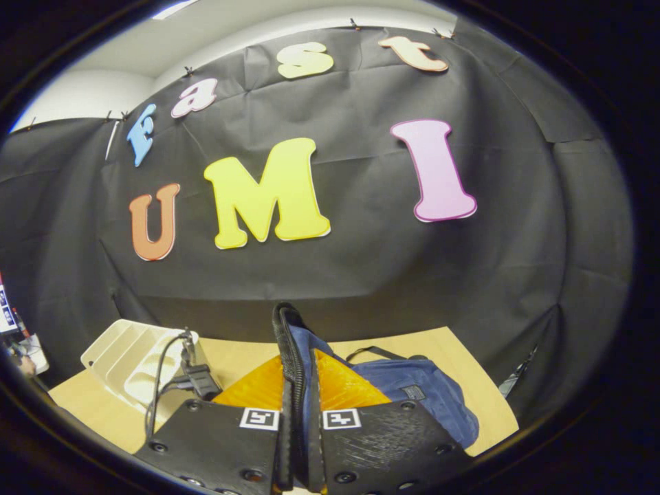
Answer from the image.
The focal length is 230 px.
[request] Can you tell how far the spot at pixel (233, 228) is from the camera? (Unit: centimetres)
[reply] 60.2 centimetres.
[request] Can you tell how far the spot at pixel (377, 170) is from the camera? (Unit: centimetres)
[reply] 52.5 centimetres.
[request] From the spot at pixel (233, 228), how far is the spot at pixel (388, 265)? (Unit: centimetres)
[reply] 43.6 centimetres.
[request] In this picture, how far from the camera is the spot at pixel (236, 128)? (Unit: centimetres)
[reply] 57.7 centimetres.
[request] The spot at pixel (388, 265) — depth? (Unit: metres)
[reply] 0.546 metres.
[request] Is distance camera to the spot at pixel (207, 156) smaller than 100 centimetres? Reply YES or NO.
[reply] YES.
